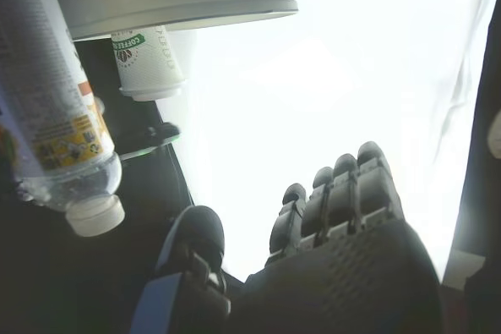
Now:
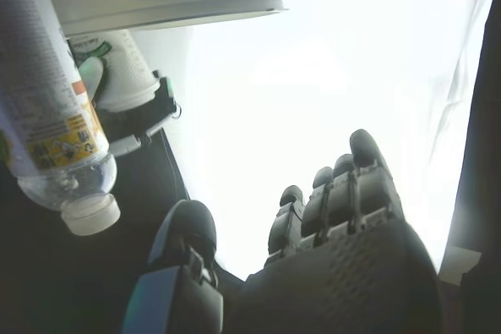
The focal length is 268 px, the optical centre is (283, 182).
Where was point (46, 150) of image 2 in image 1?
[52, 150]
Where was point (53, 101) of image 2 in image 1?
[59, 102]
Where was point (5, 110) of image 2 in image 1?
[12, 110]
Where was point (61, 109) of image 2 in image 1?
[67, 110]
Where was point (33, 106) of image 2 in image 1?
[39, 106]
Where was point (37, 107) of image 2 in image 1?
[43, 108]
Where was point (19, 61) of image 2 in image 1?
[26, 61]
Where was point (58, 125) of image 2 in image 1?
[64, 126]
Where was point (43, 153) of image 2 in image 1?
[49, 153]
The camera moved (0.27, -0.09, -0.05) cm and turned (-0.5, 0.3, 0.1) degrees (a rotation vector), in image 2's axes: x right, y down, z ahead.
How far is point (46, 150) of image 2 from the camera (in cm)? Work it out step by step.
Same point in image 1: (52, 150)
Lens distortion: too large to triangulate
Depth by eye ~ 16.9 cm
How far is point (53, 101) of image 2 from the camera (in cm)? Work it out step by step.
Same point in image 1: (59, 102)
Lens distortion: too large to triangulate
Depth by eye ~ 16.4 cm
